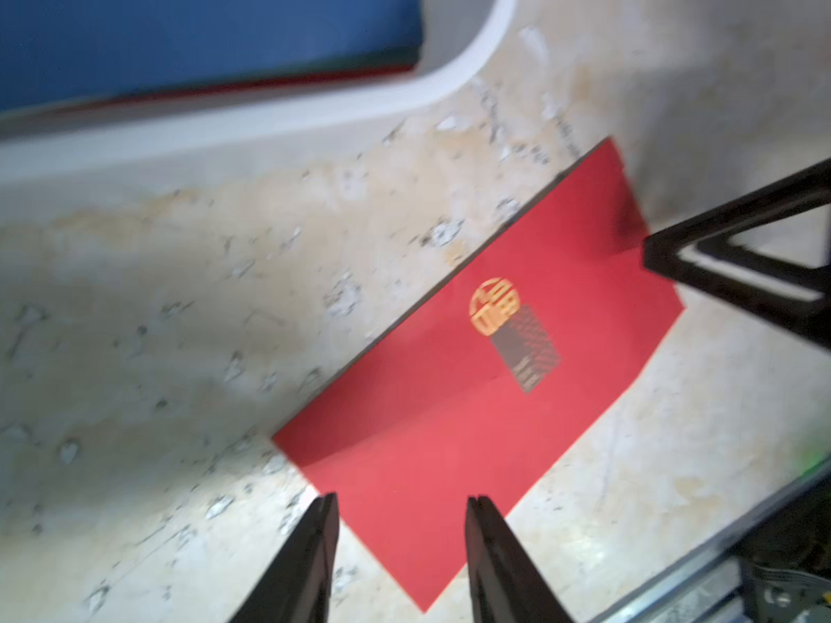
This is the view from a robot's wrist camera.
### Please say distance from gripper finger tip until the navy envelope @ (139, 45). Answer in inches. A rough figure will do. Leave out the unit.
6

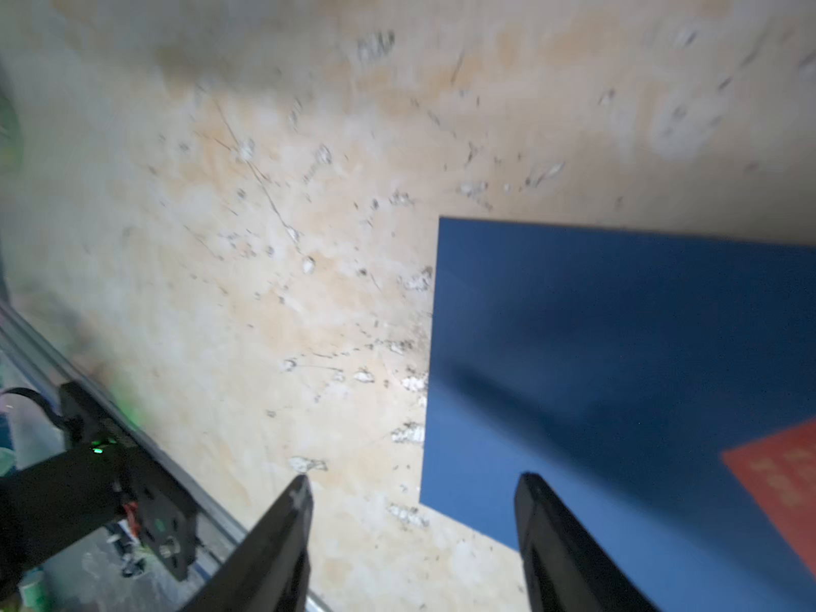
### Please say distance from gripper finger tip until the navy envelope @ (643, 328). Answer in inches. A rough figure will do. Leave out the unit.
3

